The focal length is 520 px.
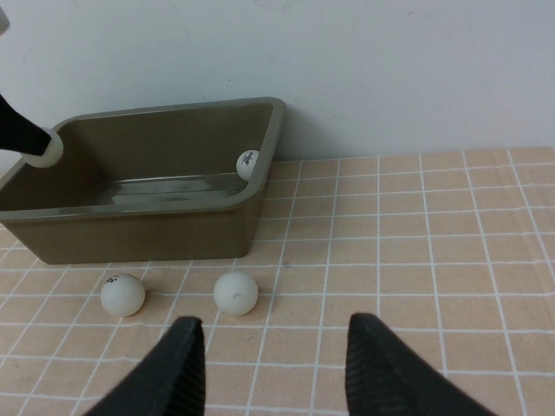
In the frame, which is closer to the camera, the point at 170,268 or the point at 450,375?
the point at 450,375

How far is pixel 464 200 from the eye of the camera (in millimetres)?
555

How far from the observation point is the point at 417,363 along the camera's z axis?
9.2 centimetres

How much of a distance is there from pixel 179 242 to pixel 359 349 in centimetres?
44.0

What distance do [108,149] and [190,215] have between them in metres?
0.262

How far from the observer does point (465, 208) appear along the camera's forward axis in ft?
1.785

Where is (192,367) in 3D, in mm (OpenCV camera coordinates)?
(-17, 31, 101)

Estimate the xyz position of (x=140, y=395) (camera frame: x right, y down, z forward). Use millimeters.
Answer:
(-22, 30, 82)

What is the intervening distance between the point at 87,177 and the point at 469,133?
485 mm

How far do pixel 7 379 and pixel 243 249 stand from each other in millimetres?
245

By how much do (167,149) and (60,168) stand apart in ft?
0.439

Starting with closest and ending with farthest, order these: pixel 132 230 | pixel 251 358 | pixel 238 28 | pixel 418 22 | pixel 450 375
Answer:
pixel 450 375
pixel 251 358
pixel 132 230
pixel 418 22
pixel 238 28

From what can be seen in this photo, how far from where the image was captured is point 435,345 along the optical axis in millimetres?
414

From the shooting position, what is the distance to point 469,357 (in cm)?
40.1

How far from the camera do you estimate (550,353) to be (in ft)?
1.288

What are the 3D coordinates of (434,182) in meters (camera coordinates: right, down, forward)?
(0.173, -0.028, 0.589)

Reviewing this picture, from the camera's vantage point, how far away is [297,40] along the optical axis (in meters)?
0.592

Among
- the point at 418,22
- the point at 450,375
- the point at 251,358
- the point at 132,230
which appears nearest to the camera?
the point at 450,375

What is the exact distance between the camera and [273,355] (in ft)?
1.420

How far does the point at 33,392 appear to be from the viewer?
0.443 metres

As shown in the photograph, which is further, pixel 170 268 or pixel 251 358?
pixel 170 268

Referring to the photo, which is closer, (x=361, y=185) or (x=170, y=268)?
(x=170, y=268)

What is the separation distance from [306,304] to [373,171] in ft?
0.727
